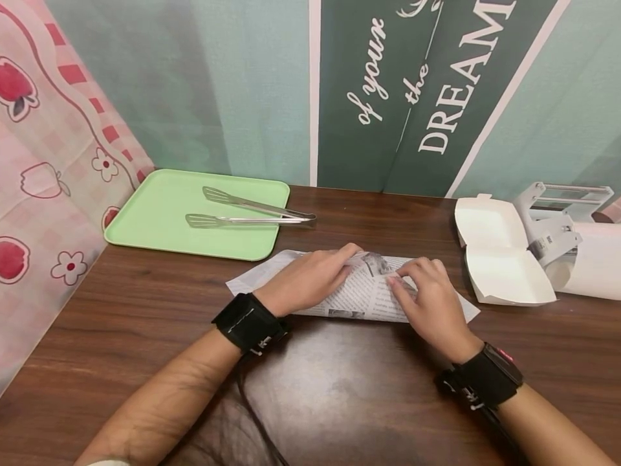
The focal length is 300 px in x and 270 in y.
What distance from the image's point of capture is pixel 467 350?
33.6 cm

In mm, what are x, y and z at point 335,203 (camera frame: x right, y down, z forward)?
(53, -71, 639)

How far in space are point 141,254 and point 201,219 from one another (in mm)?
124

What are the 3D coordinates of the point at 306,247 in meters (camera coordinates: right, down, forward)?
(-0.007, 0.030, 0.554)

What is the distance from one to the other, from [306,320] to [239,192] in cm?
31.5

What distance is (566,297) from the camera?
0.496m

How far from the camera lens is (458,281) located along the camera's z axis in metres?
0.511

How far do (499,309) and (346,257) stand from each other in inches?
11.66

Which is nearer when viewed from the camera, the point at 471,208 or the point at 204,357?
the point at 204,357

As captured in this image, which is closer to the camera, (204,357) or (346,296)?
(204,357)

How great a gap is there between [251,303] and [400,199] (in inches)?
17.61

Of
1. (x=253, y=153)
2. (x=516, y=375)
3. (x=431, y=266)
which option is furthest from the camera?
(x=253, y=153)

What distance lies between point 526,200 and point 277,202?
48.3 cm

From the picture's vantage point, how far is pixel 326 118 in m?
0.525

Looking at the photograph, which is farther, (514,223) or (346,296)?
(514,223)

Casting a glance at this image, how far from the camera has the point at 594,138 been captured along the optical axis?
487 millimetres

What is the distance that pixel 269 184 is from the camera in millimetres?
634

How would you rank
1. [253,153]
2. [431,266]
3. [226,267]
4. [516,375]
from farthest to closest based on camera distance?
[253,153] > [226,267] > [431,266] > [516,375]

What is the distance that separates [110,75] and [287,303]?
0.478 m

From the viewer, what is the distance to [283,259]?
540mm

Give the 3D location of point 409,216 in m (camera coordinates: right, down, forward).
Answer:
(0.212, -0.039, 0.625)

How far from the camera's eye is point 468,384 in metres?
0.342

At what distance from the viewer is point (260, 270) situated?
1.725ft
